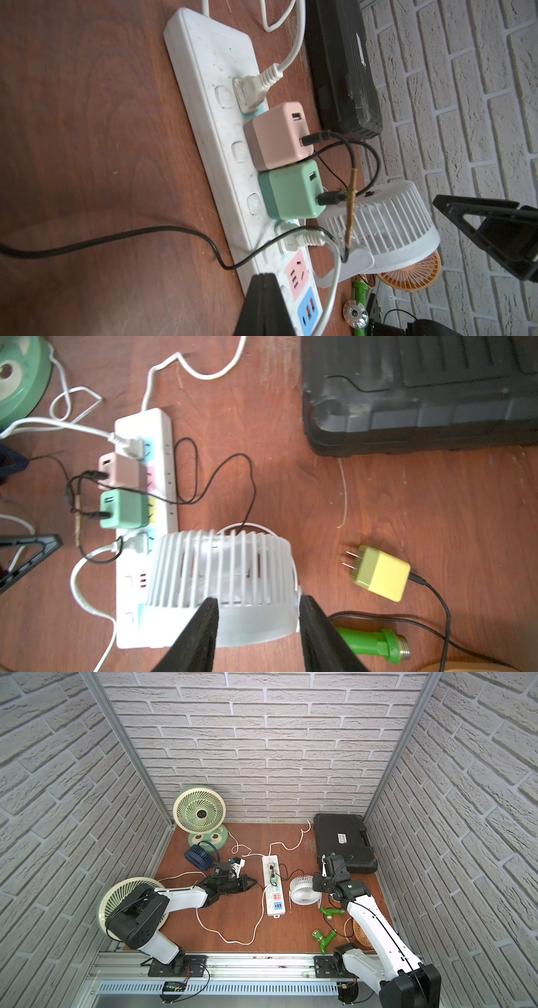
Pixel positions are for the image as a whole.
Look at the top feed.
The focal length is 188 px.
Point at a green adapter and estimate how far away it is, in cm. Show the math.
Position in the image: (291, 192)
Edges: (263, 200), (322, 186)
Span in pixels = sqrt((322 - 263)^2 + (200 - 186)^2) = 61 px
Actual span ≈ 5.0 cm
Depth = focal length * actual span / span in pixels = 188 * 5.0 / 61 = 15.4 cm
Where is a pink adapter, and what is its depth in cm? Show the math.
Position in the image: (276, 136)
Edges: (248, 144), (308, 126)
Span in pixels = sqrt((308 - 248)^2 + (144 - 126)^2) = 63 px
Actual span ≈ 5.0 cm
Depth = focal length * actual span / span in pixels = 188 * 5.0 / 63 = 14.9 cm
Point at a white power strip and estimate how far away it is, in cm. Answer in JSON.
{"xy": [209, 116], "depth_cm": 13.9}
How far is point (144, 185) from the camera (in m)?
0.119
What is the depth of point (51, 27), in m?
0.096
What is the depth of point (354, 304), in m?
0.321
